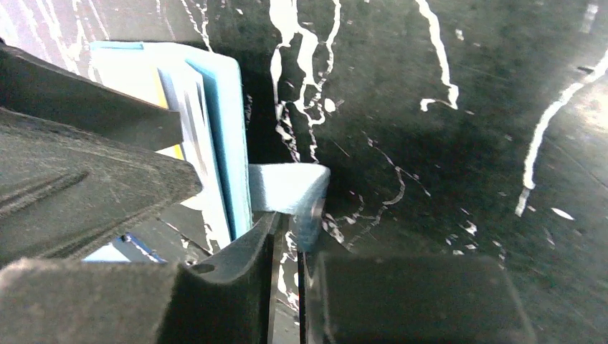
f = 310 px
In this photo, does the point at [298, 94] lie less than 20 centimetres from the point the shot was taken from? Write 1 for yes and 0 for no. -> 1
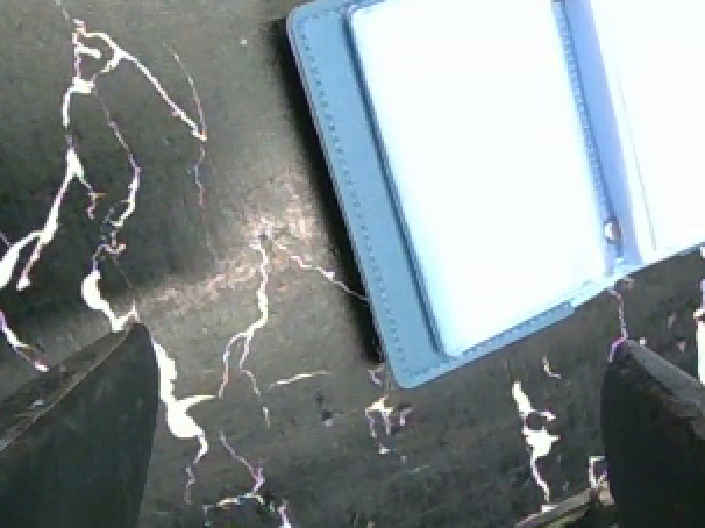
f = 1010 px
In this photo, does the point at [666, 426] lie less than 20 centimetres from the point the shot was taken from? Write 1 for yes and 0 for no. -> 1
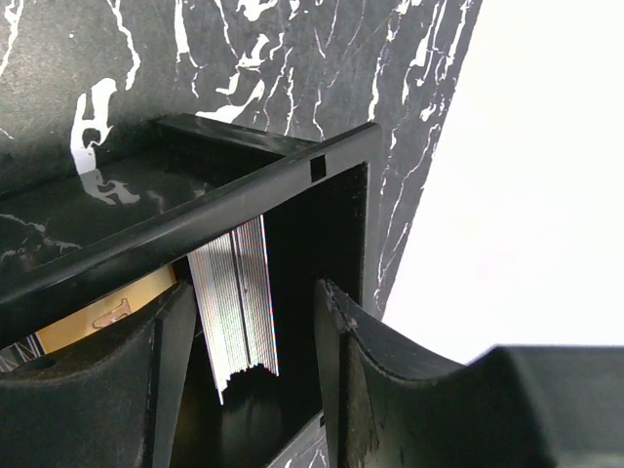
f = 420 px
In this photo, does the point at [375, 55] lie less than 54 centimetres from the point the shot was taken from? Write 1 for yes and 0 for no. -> 1
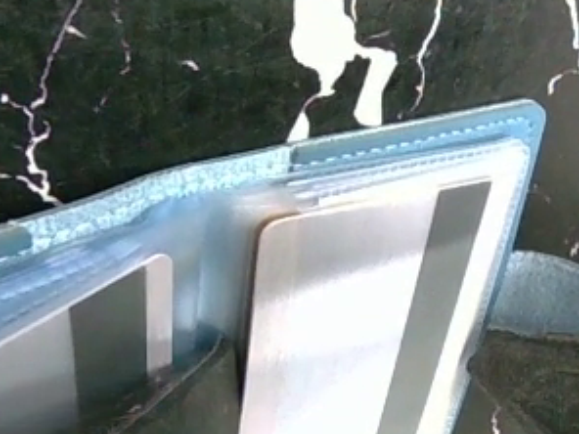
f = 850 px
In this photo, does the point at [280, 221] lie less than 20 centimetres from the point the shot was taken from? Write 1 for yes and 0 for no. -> 1
